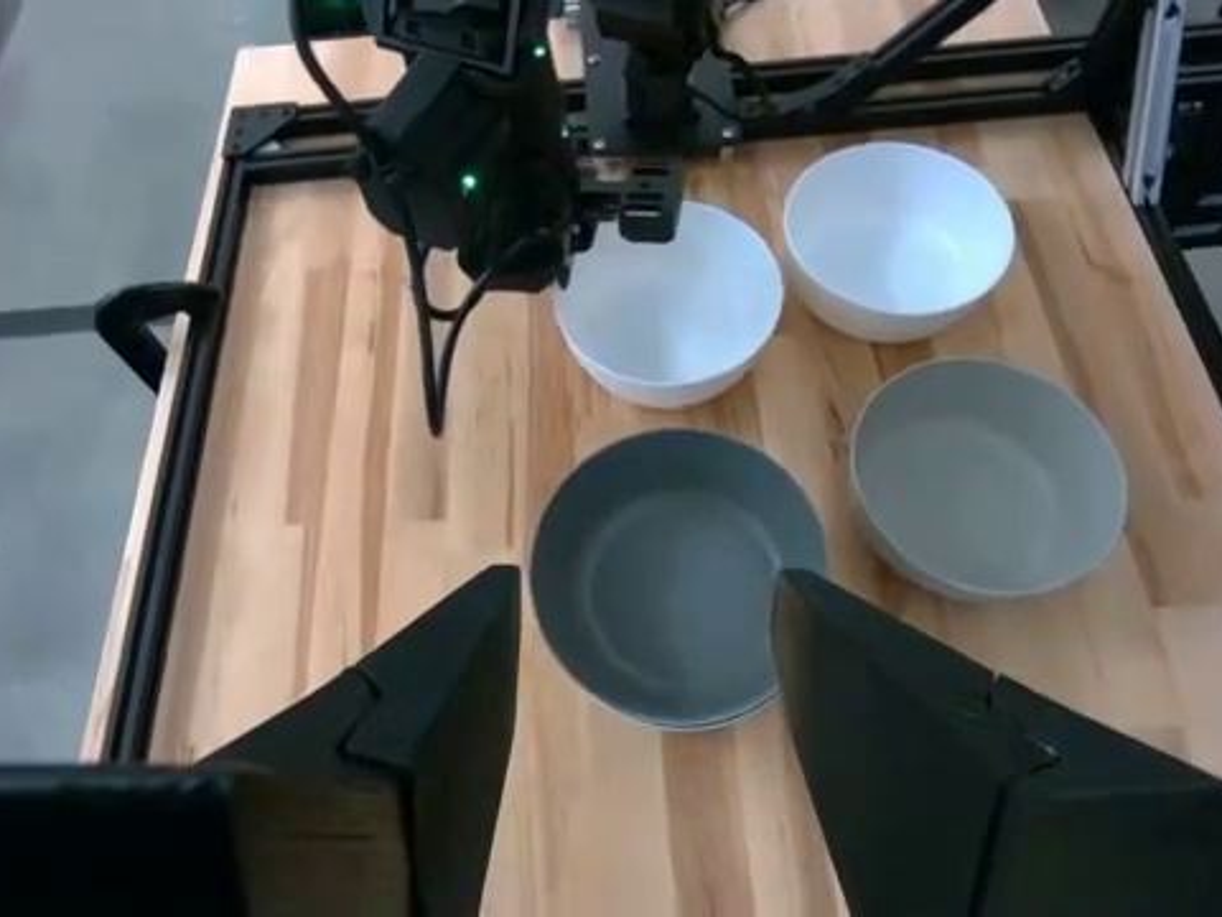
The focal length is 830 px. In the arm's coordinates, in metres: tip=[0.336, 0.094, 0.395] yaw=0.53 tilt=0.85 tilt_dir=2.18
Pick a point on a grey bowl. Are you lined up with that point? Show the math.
Grey bowl: pixel (678, 520)
Where the gripper would land if it went straight down: (673, 839)
Gap right in the picture ≈ 0.012 m
Gap up in the picture ≈ 0.174 m
Picture right, in the arm's axes = (cos(yaw), sin(yaw)) = (cos(0.53), sin(0.53)) = (0.863, 0.506)
Picture up, in the arm's axes = (-sin(yaw), cos(yaw)) = (-0.506, 0.863)
Move = gap right · picture right + gap up · picture up = 0.012 · (0.863, 0.506) + 0.174 · (-0.506, 0.863) = (-0.078, 0.156) m
Goal = tip + move = (0.336, 0.094) + (-0.078, 0.156) = (0.258, 0.250) m
Length of the move = √((-0.078)² + 0.156²) = 0.174 m
Lined up (within 0.02 m)? 0.174 ≥ 0.02, so no
